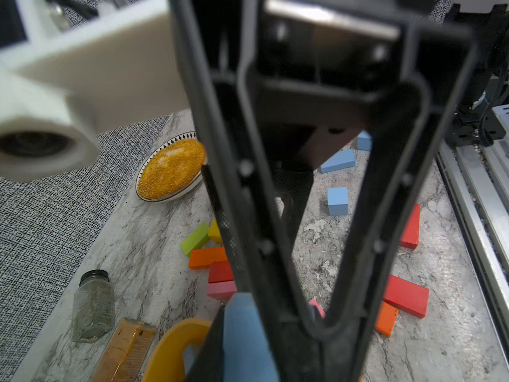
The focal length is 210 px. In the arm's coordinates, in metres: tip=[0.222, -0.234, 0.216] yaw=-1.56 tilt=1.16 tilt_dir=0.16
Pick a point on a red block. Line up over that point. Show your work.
Red block: pixel (406, 295)
Spot straight below the gripper: (318, 352)
Error right in the image ≈ 0.108 m
Error up in the image ≈ 0.047 m
Image right, in the arm's axes = (cos(yaw), sin(yaw)) = (cos(-1.56), sin(-1.56)) = (0.011, -1.000)
Image up, in the arm's axes = (-sin(yaw), cos(yaw)) = (1.000, 0.011)
Move = error right × image right + error up × image up = 0.108 × (0.011, -1.000) + 0.047 × (1.000, 0.011) = (0.048, -0.107) m
Goal = tip + move = (0.222, -0.234) + (0.048, -0.107) = (0.270, -0.341) m
Distance to move = √(0.048² + (-0.107)²) = 0.117 m
Already lined up (within 0.02 m)? 0.117 ≥ 0.02, so no
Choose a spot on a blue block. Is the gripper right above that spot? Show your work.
Blue block: pixel (336, 194)
Spot straight below the gripper: (318, 352)
Error right in the image ≈ 0.059 m
Error up in the image ≈ 0.181 m
Image right, in the arm's axes = (cos(yaw), sin(yaw)) = (cos(-1.56), sin(-1.56)) = (0.011, -1.000)
Image up, in the arm's axes = (-sin(yaw), cos(yaw)) = (1.000, 0.011)
Move = error right × image right + error up × image up = 0.059 × (0.011, -1.000) + 0.181 × (1.000, 0.011) = (0.182, -0.057) m
Goal = tip + move = (0.222, -0.234) + (0.182, -0.057) = (0.404, -0.291) m
Distance to move = √(0.182² + (-0.057)²) = 0.191 m
Lined up (within 0.02 m)? 0.191 ≥ 0.02, so no
